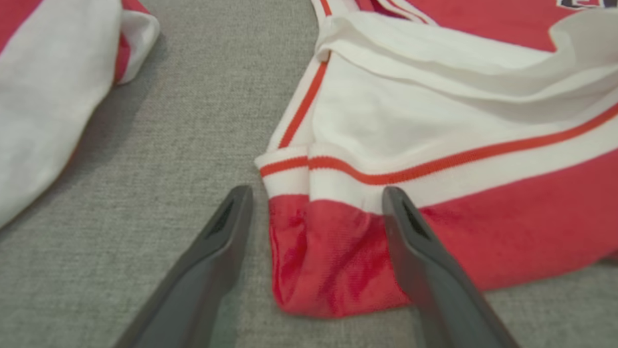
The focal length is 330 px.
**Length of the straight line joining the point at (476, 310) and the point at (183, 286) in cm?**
6.1

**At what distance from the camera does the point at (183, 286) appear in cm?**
6.8

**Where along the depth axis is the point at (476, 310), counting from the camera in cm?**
6.4

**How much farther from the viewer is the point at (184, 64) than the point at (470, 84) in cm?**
3.4

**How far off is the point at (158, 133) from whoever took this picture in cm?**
12.5

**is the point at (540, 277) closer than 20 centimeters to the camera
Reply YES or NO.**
YES.

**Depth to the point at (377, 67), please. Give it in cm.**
12.4

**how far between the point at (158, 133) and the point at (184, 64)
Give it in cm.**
4.6

